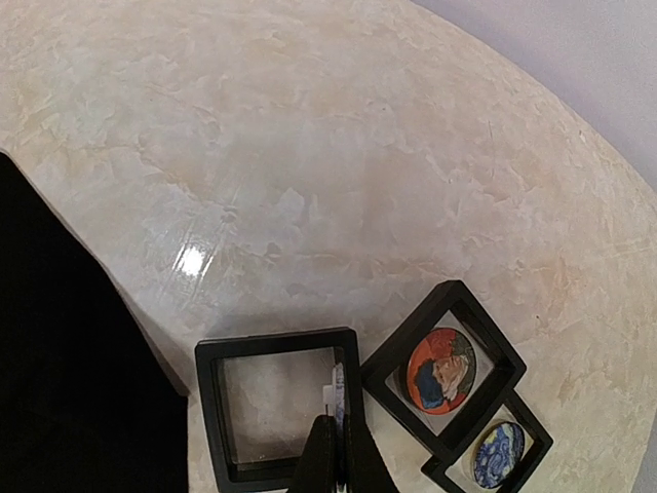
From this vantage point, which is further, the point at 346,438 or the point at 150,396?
the point at 150,396

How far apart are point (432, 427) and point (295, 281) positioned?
10.4cm

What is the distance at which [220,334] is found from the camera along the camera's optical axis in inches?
6.02

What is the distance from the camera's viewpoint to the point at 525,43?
229 mm

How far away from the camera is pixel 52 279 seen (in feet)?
0.427

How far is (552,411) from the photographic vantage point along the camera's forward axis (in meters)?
0.186

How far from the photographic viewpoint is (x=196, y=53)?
17.7 centimetres

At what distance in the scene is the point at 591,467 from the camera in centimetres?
18.6

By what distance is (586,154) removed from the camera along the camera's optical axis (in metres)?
0.241

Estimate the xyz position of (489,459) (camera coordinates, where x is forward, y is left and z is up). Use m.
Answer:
(0.163, -0.092, -0.123)

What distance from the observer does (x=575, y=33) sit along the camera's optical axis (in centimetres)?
19.5

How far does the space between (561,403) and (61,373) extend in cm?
29.2

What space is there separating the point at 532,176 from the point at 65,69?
0.322m

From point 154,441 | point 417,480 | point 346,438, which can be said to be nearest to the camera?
point 346,438

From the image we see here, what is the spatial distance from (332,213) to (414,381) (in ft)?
0.300

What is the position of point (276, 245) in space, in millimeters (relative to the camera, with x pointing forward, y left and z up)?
(167, 26, 1)

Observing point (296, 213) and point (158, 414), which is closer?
point (158, 414)
